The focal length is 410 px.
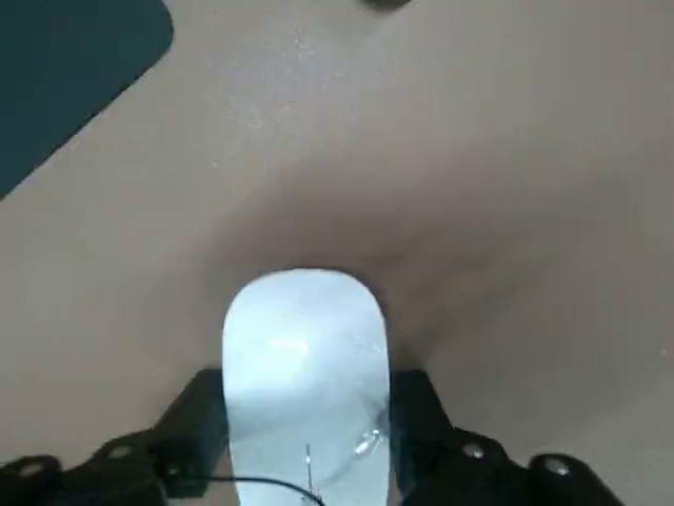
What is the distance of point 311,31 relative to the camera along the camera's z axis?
0.438ft

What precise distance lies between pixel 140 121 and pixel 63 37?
0.04m

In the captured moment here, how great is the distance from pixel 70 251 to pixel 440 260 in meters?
0.14

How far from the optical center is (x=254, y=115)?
0.459 ft

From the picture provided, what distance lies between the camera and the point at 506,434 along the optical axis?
16.1 cm

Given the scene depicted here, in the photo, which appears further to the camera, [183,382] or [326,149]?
[183,382]

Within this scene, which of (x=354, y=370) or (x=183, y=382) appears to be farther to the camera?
(x=183, y=382)

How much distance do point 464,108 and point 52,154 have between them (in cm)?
14.7

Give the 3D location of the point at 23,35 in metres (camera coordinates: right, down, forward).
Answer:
(-0.107, -0.075, 0.137)

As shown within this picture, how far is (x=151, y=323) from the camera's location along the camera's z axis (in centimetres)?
15.7

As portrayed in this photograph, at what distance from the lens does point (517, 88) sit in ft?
0.44

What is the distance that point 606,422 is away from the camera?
159mm

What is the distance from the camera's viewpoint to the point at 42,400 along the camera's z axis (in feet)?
0.54

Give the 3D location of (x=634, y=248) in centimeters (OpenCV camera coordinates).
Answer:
(10.5, -0.3, 14.4)

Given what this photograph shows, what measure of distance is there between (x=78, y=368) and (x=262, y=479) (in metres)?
0.09

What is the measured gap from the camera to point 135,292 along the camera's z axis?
0.15m

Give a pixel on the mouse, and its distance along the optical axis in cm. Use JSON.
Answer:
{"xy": [303, 380], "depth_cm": 13.0}
